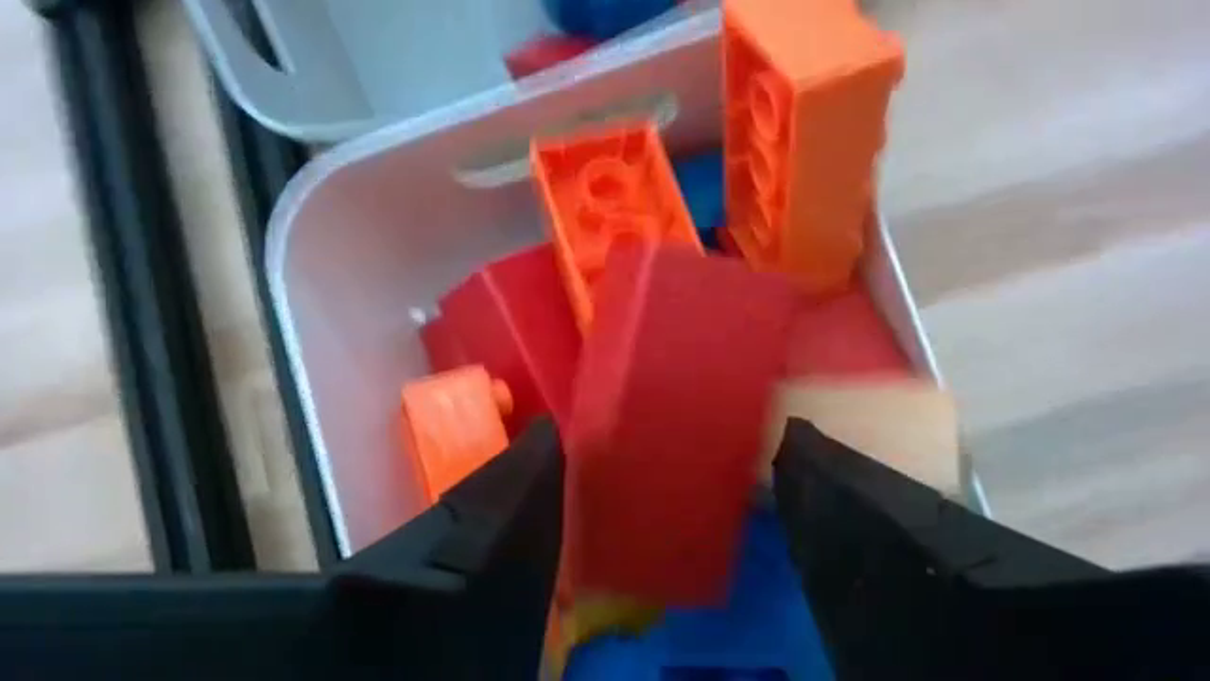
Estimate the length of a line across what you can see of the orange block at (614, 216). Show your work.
Physical size ≈ 3.2 cm
Endpoints: (553, 237), (680, 195)
Size in pixels = √((680 − 553)² + (237 − 195)²) = 134 px
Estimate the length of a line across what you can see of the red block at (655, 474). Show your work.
Physical size ≈ 6.0 cm
Endpoints: (628, 595), (705, 257)
Size in pixels = √((705 − 628)² + (595 − 257)²) = 347 px
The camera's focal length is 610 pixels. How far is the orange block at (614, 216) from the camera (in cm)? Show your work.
Depth = focal length × physical size / size in pixels = 610 × 3.2 / 134 = 14.6 cm
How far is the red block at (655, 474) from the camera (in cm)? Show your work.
Depth = focal length × physical size / size in pixels = 610 × 6.0 / 347 = 10.5 cm
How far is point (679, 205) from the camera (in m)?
0.143
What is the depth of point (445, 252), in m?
0.175
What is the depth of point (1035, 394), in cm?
19.6
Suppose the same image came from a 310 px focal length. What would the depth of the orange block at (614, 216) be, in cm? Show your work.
Depth = focal length × physical size / size in pixels = 310 × 3.2 / 134 = 7.4 cm
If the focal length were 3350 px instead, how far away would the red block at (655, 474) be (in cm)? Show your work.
Depth = focal length × physical size / size in pixels = 3350 × 6.0 / 347 = 57.9 cm
